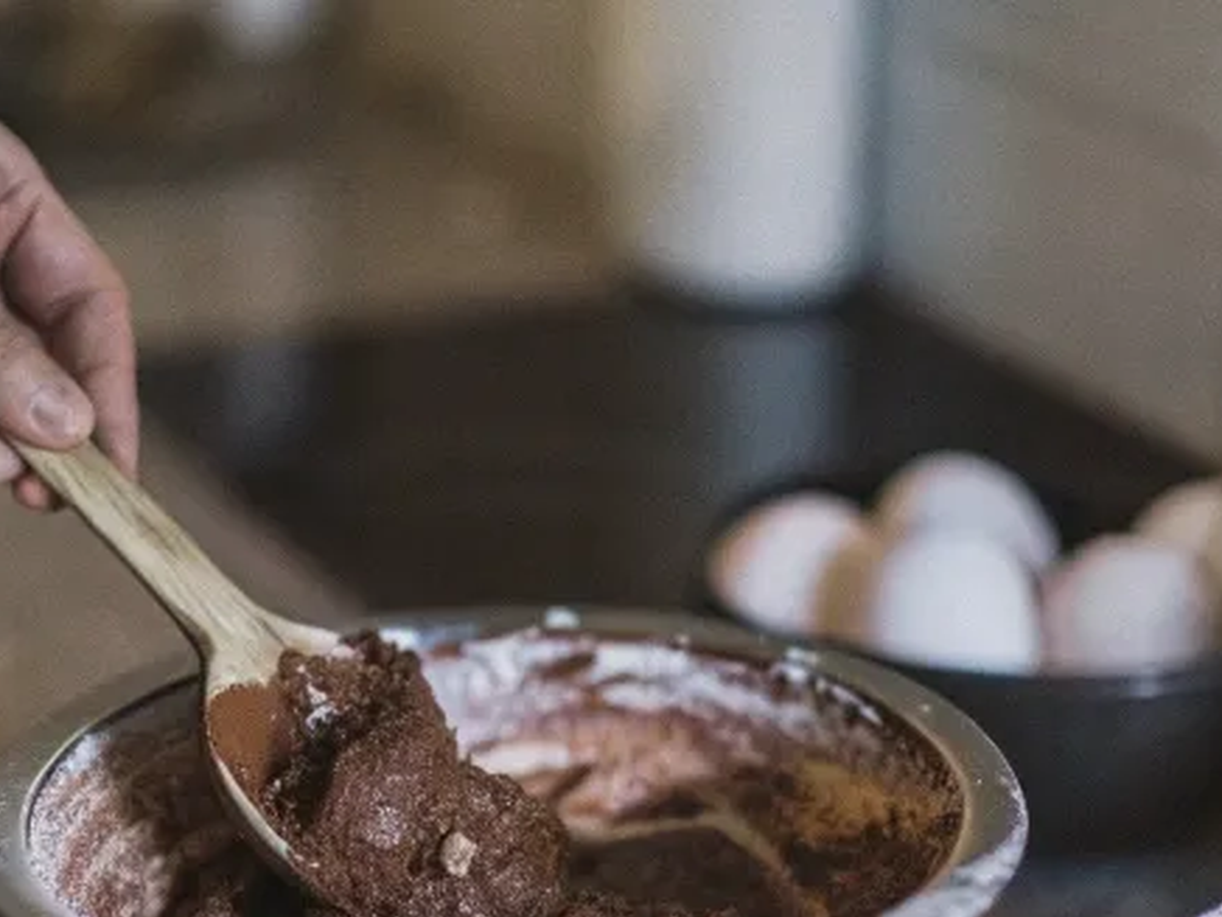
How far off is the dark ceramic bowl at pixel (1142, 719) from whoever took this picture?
99.6 centimeters
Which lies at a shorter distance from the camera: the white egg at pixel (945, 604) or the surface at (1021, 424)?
the white egg at pixel (945, 604)
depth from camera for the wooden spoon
93.5 centimeters
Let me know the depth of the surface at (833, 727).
94.5 centimeters
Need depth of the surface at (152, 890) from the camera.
94.2 centimeters
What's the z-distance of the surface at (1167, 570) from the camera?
104.1 centimeters
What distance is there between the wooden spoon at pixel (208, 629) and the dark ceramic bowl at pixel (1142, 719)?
23.2 centimeters
